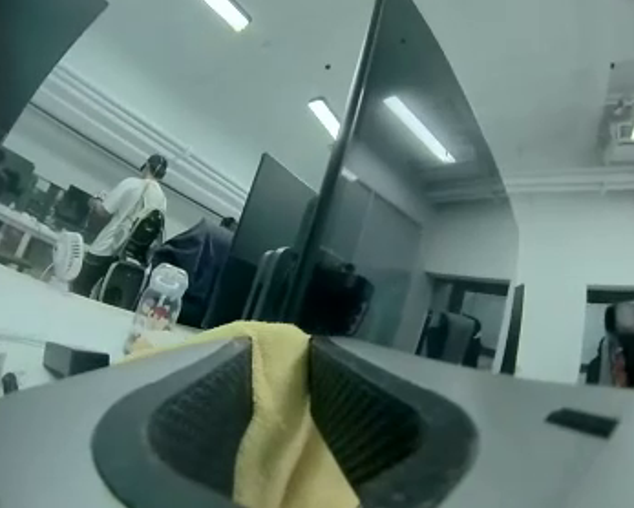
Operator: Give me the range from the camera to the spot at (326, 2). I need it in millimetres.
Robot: The camera sees the spot at (326, 2) at a depth of 1914 mm.
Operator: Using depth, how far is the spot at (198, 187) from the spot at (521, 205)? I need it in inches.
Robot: The spot at (198, 187) and the spot at (521, 205) are 162.5 in apart.
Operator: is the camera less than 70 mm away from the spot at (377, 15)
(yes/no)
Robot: No.
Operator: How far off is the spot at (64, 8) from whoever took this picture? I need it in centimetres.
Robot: The range from the camera to the spot at (64, 8) is 17.1 cm.
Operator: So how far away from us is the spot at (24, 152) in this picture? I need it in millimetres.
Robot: The spot at (24, 152) lies at roughly 1733 mm from the camera.
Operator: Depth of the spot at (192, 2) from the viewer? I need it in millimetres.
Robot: The spot at (192, 2) lies at roughly 1921 mm from the camera.
